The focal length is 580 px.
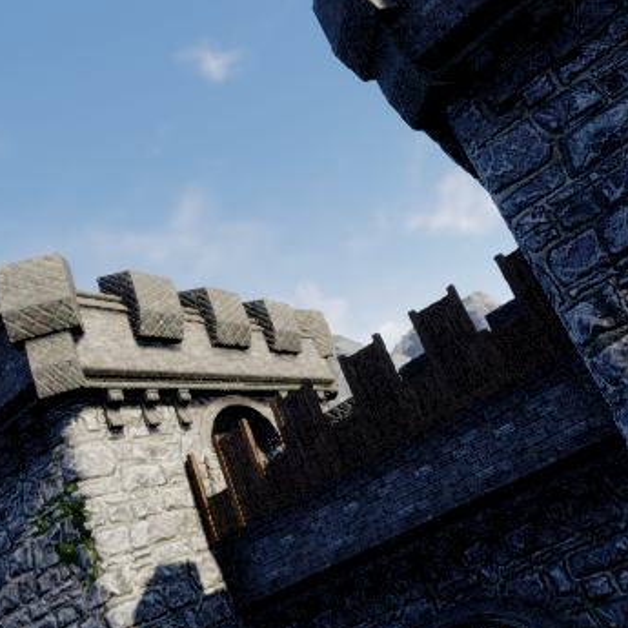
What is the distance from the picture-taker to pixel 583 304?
23.7 feet

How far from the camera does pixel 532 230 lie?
7798 millimetres

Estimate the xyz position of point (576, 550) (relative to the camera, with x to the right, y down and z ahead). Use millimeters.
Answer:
(4728, 4270, 9793)

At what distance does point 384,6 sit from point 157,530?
11.3 m

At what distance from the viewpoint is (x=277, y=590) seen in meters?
12.9

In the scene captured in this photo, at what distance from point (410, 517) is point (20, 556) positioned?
28.9ft

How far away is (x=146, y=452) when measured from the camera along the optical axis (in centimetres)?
1425

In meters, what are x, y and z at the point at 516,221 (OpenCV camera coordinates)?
(2.90, -1.32, 8.01)

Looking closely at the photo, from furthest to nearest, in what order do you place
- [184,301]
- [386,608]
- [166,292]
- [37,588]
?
[184,301]
[166,292]
[37,588]
[386,608]

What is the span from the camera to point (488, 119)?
8.37m

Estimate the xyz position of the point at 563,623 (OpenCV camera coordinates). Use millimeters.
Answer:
(4470, 5551, 9724)

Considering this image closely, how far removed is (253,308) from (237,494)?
7.56m

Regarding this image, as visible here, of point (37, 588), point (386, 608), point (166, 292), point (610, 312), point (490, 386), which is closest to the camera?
point (610, 312)

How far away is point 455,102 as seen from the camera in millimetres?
8776

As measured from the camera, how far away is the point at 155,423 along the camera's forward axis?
577 inches

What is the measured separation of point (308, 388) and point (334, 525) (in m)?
2.96

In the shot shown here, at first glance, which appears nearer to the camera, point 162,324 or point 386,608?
point 386,608

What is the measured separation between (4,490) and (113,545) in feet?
12.1

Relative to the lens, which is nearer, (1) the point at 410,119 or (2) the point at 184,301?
(1) the point at 410,119

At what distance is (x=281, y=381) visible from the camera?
1893 centimetres

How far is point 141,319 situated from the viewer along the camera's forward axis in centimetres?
1520

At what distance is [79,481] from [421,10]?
11.2m

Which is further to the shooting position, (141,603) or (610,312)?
(141,603)
